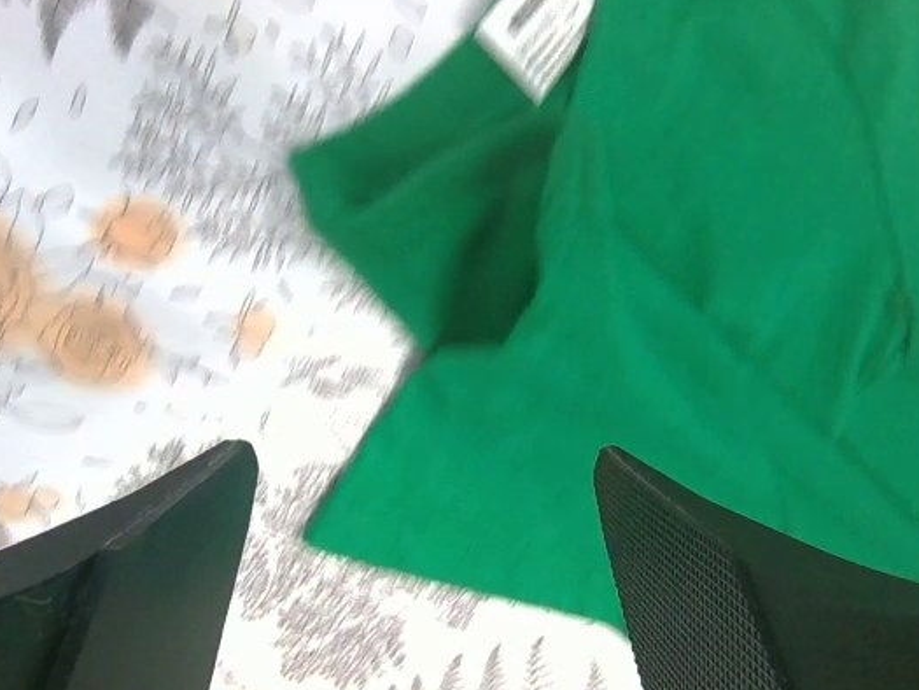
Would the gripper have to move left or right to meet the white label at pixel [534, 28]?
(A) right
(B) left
(A) right
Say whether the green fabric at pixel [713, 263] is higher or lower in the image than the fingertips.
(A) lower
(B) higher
(B) higher
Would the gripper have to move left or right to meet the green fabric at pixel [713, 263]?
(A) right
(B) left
(A) right
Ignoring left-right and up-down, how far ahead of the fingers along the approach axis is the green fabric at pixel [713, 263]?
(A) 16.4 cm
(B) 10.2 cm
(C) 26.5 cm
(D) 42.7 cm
(B) 10.2 cm
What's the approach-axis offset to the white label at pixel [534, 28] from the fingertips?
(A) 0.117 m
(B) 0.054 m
(A) 0.117 m
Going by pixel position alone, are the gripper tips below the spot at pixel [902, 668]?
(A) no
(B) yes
(A) no
